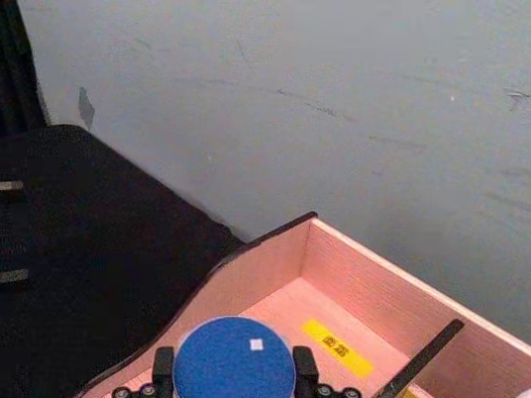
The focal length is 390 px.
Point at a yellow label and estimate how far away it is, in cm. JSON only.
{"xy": [318, 332], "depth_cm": 25.8}
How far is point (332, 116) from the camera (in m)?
0.311
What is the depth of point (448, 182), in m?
0.264
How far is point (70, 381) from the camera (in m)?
0.322
